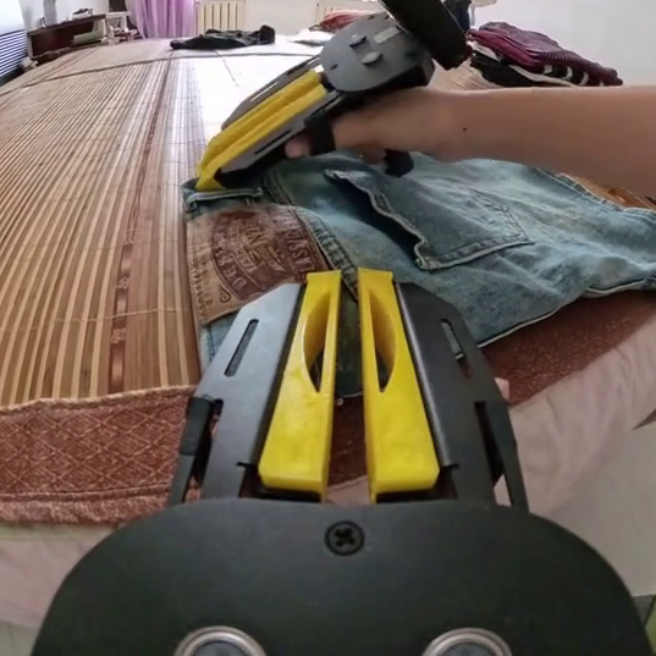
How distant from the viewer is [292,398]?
8.2 centimetres

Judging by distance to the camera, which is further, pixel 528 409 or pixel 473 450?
pixel 528 409

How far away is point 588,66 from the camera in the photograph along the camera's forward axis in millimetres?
649

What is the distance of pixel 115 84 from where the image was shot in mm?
631

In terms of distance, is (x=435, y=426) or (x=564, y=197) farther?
(x=564, y=197)

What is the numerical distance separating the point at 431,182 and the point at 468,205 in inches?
1.91

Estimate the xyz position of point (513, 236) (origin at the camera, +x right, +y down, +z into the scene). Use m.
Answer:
(0.180, -0.085, 0.298)

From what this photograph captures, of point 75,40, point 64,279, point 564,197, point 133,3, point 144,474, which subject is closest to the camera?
point 144,474

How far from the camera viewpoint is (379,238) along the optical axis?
24.1 centimetres

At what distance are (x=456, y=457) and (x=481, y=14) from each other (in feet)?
14.200

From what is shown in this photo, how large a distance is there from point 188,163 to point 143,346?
27.6 cm

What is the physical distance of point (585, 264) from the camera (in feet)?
0.852

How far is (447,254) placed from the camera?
251 millimetres

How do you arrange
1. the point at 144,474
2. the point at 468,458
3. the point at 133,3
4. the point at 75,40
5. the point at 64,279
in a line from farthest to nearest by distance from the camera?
the point at 133,3, the point at 75,40, the point at 64,279, the point at 144,474, the point at 468,458

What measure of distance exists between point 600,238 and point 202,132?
0.575 m

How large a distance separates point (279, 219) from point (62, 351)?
7.12 inches

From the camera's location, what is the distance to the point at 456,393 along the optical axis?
0.266ft

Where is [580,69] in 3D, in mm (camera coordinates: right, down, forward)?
(750, -733, 655)

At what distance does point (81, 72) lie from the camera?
0.736m

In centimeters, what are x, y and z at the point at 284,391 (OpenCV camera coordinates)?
(-1.1, 1.6, 8.4)

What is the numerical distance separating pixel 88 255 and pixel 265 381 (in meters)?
0.270

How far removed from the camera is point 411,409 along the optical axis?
7.9cm
